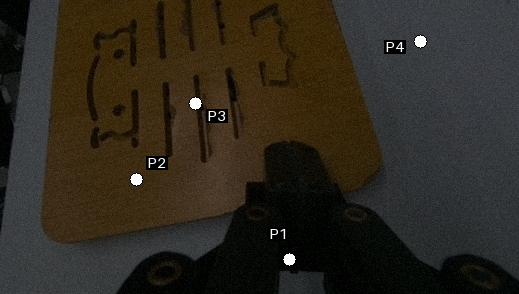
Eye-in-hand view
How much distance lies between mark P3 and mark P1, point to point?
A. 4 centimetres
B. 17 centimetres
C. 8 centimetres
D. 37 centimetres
C. 8 centimetres

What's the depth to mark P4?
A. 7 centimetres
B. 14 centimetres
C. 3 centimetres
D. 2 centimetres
B. 14 centimetres

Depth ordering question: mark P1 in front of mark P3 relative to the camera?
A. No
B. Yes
B. Yes

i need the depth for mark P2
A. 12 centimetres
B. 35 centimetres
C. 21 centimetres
A. 12 centimetres

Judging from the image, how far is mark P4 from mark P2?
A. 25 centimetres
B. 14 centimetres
B. 14 centimetres

